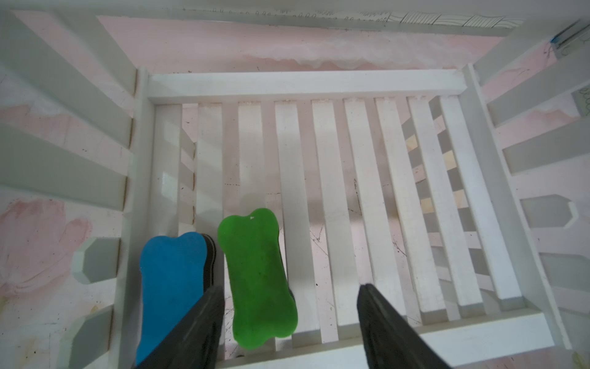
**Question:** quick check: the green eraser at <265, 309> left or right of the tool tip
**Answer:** Hmm, left.

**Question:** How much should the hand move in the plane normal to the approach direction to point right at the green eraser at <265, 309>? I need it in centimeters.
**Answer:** Shift 1.5cm to the left and 2.8cm down.

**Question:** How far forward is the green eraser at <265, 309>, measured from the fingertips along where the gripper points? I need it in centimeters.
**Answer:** It's 1.3cm.

